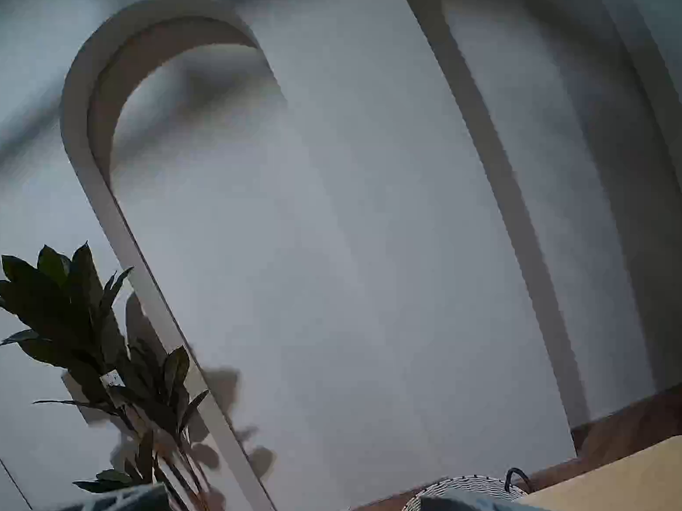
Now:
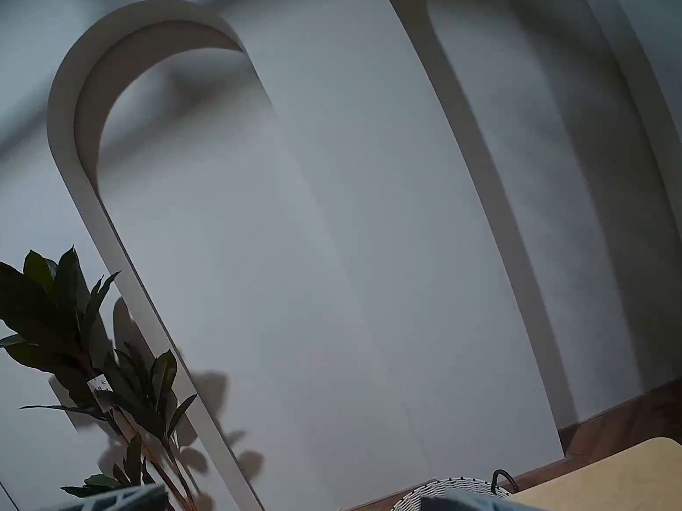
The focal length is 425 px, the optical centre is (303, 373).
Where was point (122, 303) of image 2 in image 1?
[135, 298]
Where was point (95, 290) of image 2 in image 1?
[108, 286]
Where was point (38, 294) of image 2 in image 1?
[51, 289]
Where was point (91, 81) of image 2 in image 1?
[104, 77]
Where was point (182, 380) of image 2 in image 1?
[194, 376]
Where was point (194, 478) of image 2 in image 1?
[205, 474]
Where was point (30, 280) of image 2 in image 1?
[44, 276]
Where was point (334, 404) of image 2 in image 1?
[346, 402]
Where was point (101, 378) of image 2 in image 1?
[114, 373]
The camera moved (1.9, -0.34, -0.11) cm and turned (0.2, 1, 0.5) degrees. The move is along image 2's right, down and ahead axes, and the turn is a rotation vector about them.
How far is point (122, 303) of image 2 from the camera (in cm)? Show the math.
Same point in image 1: (135, 298)
Lens distortion: small
Without the rotation = (135, 298) rotated by (-0.2, -1, -0.5) degrees = (126, 301)
Disparity in x = 126 - 122 = 4 px, too small to triangulate
Depth ≈ 156.7 cm
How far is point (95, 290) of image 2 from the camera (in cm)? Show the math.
Same point in image 1: (108, 286)
Lens distortion: small
Without the rotation = (108, 286) rotated by (-0.2, -1, -0.5) degrees = (98, 289)
Disparity in x = 98 - 95 = 3 px, too small to triangulate
Depth ≈ 144.5 cm
